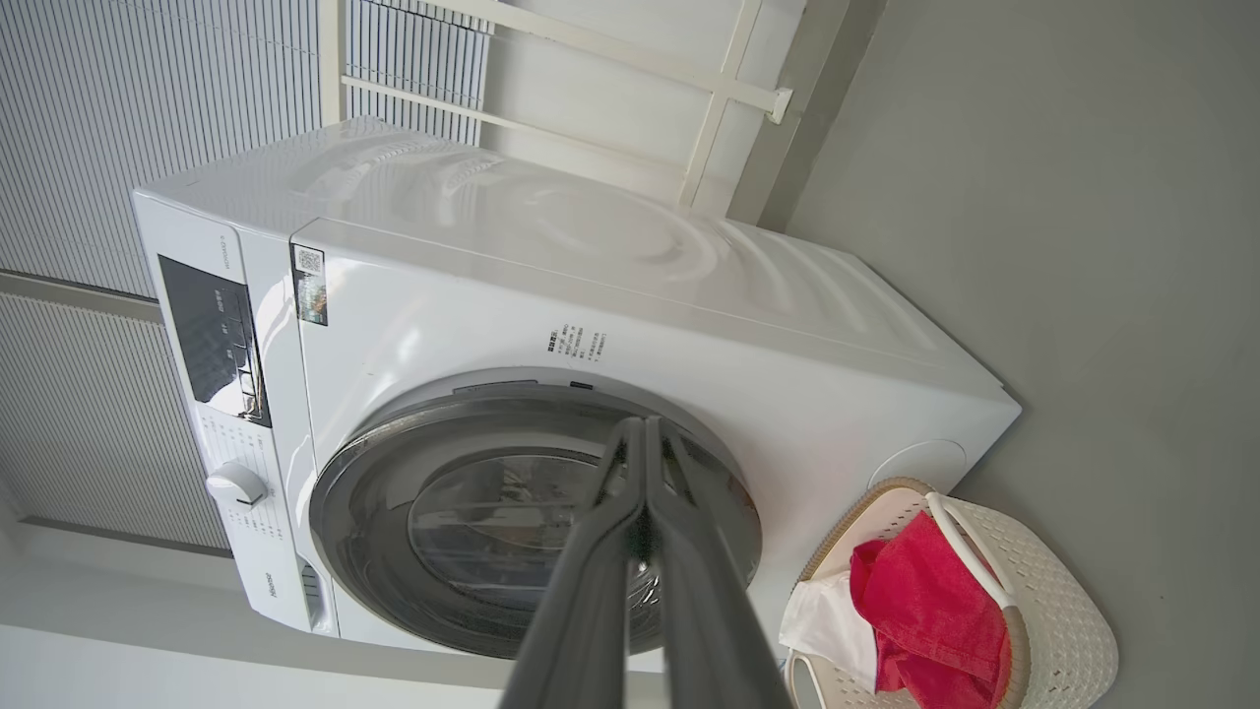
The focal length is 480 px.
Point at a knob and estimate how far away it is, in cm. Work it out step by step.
Location: (234, 483)
Endpoints: (218, 469), (253, 504)
Span in the image = √((253 − 218)² + (504 − 469)²) = 49 px
Real span ≈ 5.0 cm
Depth = focal length × real span ÷ span in the image = 480 × 5.0 ÷ 49 = 49.0 cm
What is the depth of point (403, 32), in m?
1.13
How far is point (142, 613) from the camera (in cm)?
172.4
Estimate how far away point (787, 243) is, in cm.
78.7
